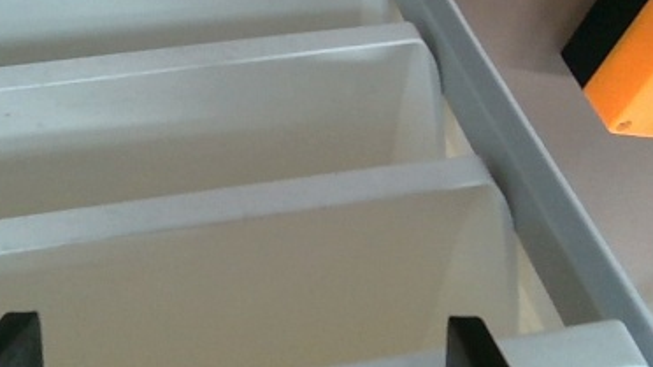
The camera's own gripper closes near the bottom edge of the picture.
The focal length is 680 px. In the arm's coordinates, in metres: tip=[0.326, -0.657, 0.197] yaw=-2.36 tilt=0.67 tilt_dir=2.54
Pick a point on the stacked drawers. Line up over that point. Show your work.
Stacked drawers: at (109, 123)
Spot straight below the gripper: (245, 352)
Gap right in the image: about -0.042 m
Gap up in the image: about -0.023 m, after correcting for the viewing angle (in raw pixels, the point is above the landing spot)
Image right, in the arm's axes = (cos(yaw), sin(yaw)) = (cos(-2.36), sin(-2.36)) = (-0.710, -0.704)
Image up, in the arm's axes = (-sin(yaw), cos(yaw)) = (0.704, -0.710)
Move = gap right * image right + gap up * image up = -0.042 * (-0.710, -0.704) + (-0.023) * (0.704, -0.710) = (0.014, 0.046) m
Goal = tip + move = (0.326, -0.657) + (0.014, 0.046) = (0.340, -0.611) m
Length of the move = sqrt(0.014^2 + 0.046^2) = 0.048 m
Lined up to begin with (within 0.02 m)? 0.048 >= 0.02, so no
